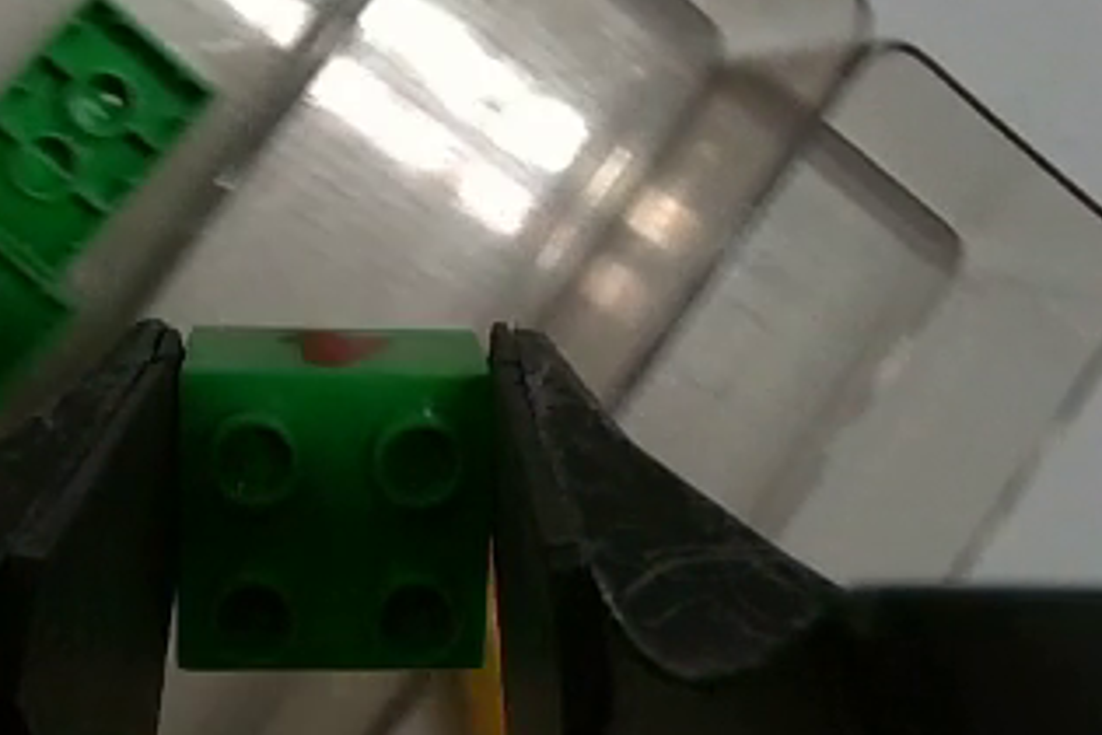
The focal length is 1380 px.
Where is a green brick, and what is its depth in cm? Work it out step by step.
Position in the image: (334, 453)
Edge pixels: (337, 334), (337, 666)
Apparent span = 666 - 334 = 332 px
True span ≈ 3.3 cm
Distance from the camera = focal length × true span / apparent span = 1380 × 3.3 / 332 = 13.7 cm
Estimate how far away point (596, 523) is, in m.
0.091
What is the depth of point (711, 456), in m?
0.315
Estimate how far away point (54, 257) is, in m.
0.264
